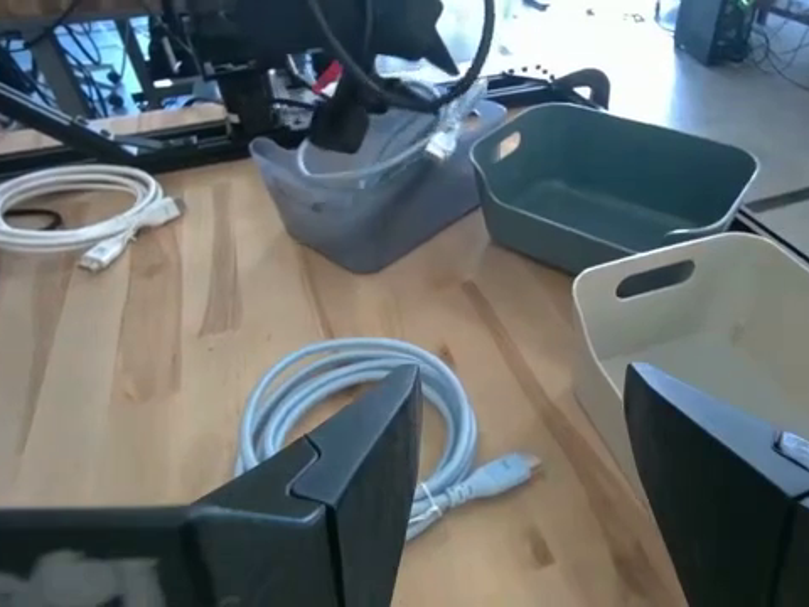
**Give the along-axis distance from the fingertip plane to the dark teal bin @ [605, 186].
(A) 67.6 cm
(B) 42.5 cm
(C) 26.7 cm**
B

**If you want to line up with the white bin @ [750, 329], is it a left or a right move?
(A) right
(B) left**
A

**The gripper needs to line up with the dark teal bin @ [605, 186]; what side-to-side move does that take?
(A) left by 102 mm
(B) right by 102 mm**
B

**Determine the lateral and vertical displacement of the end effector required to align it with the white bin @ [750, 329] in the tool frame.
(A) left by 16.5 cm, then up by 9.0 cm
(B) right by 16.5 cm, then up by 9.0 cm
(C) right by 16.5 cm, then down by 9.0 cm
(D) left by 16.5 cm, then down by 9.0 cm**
C

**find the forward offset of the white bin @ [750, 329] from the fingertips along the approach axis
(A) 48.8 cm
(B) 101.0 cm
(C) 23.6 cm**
C

